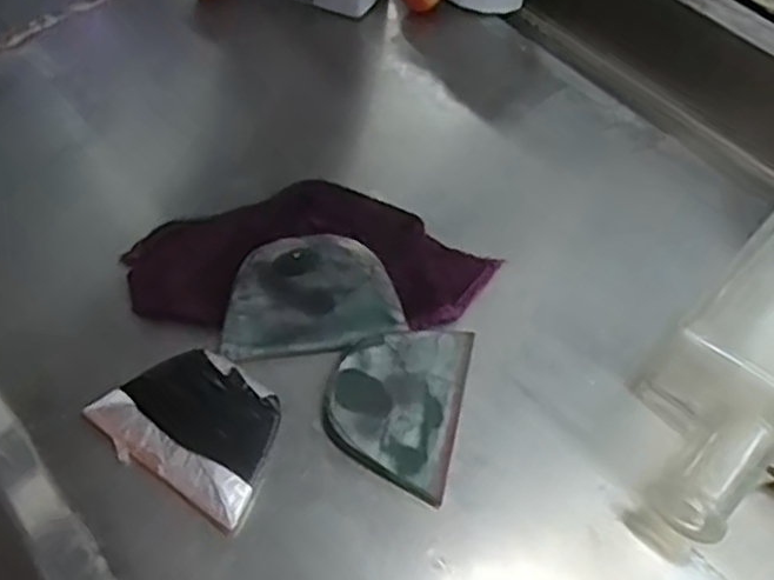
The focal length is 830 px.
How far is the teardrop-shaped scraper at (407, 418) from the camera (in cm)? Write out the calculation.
Endpoints: (470, 331), (436, 508)
Actual span ≈ 8.0 cm
Apparent span = sqrt((470 - 436)^2 + (508 - 331)^2) = 180 px
Depth = focal length * actual span / apparent span = 830 * 8.0 / 180 = 36.9 cm
